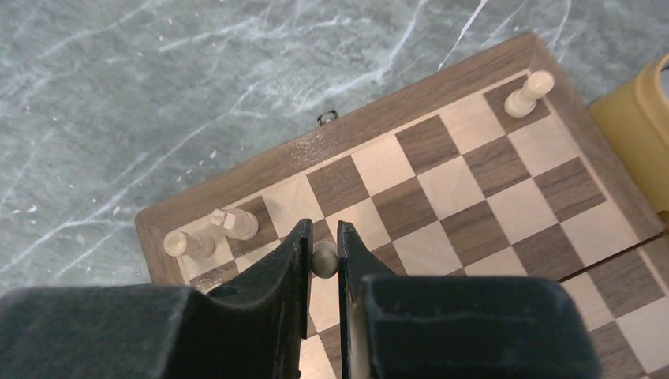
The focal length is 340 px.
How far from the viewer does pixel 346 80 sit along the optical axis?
0.253 m

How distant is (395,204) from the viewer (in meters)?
0.207

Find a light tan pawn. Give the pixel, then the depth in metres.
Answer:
(323,259), 0.132 metres

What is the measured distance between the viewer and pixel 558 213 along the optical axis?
197 millimetres

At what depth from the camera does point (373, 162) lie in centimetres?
21.4

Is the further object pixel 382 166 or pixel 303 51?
pixel 303 51

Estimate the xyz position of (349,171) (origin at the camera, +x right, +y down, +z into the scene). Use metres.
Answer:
(0.006, -0.010, 0.214)

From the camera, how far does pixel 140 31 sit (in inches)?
10.89

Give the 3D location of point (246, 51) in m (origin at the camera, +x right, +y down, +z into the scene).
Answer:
(-0.073, -0.105, 0.264)

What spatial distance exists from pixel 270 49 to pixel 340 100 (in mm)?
70

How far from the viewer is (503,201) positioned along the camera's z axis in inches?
7.94

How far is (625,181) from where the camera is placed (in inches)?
7.77

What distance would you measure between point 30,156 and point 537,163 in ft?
1.200

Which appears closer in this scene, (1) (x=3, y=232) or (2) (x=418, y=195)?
(2) (x=418, y=195)

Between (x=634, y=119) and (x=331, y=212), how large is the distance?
18.0 centimetres

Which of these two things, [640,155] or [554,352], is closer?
[554,352]

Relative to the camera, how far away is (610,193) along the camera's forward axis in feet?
0.646

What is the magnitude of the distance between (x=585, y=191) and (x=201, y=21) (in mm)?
299
